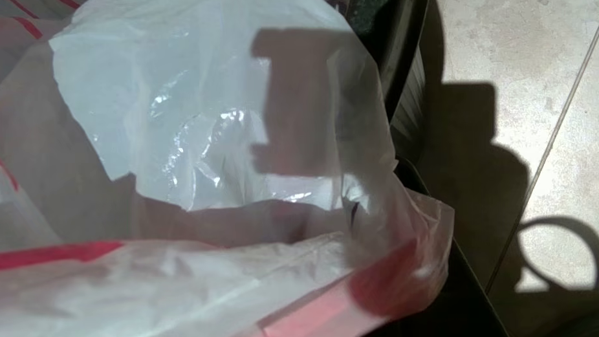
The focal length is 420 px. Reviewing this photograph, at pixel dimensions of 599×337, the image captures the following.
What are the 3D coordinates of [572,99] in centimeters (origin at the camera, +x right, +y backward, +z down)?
(20.3, -29.5, -5.2)

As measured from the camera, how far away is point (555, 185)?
0.302 meters

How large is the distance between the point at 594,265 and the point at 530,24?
0.189 metres

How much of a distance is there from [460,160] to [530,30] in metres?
0.111

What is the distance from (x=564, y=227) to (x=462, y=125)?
4.37 inches

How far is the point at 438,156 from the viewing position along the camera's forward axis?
337 millimetres

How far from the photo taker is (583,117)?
11.50 inches

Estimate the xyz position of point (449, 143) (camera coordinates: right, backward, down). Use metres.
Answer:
(0.121, -0.333, -0.020)

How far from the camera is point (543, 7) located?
0.300 m

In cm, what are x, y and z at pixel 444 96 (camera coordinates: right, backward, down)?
(11.7, -33.3, -5.8)

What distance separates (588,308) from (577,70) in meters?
0.180

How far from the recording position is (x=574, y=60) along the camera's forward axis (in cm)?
29.3

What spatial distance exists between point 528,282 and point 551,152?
103 mm

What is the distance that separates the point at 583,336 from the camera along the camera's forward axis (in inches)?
11.61

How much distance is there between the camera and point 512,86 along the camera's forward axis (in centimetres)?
31.1

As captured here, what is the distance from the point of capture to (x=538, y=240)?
1.011 feet

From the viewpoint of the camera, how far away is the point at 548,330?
30.7 centimetres
